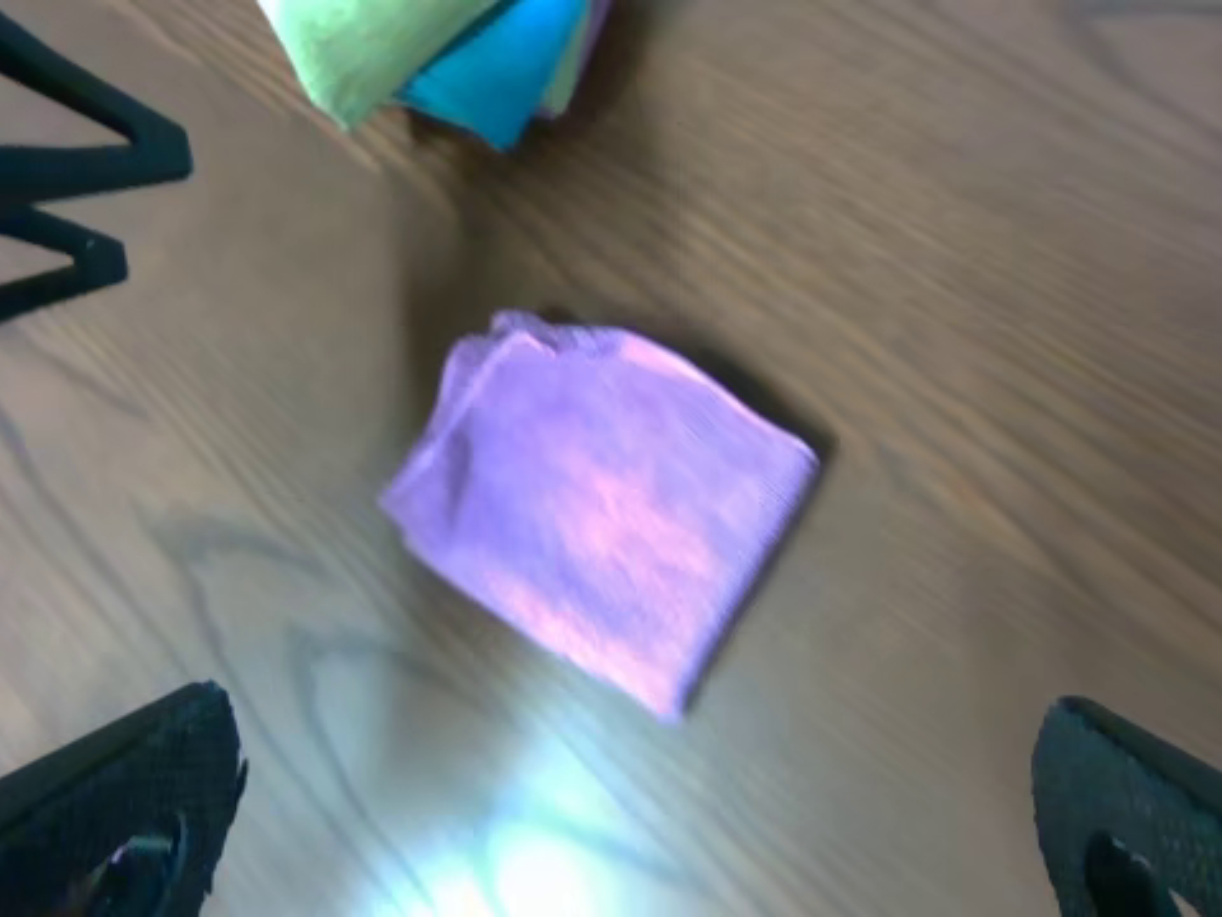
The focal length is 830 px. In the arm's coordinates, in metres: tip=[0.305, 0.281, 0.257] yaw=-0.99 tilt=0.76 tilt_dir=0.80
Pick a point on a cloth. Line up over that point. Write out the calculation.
Cloth: pixel (594, 495)
Where the gripper would land: (758, 727)
Error right in the picture ≈ -0.061 m
Error up in the picture ≈ 0.091 m
Picture right, in the arm's axes = (cos(yaw), sin(yaw)) = (cos(-0.99), sin(-0.99)) = (0.549, -0.836)
Picture up, in the arm's axes = (-sin(yaw), cos(yaw)) = (0.836, 0.549)
Move = error right × picture right + error up × picture up = -0.061 × (0.549, -0.836) + 0.091 × (0.836, 0.549) = (0.043, 0.101) m
New position = tip + move = (0.305, 0.281) + (0.043, 0.101) = (0.348, 0.382) m
Distance to move = √(0.043² + 0.101²) = 0.110 m
Already lined up (within 0.02 m)? 0.110 ≥ 0.02, so no
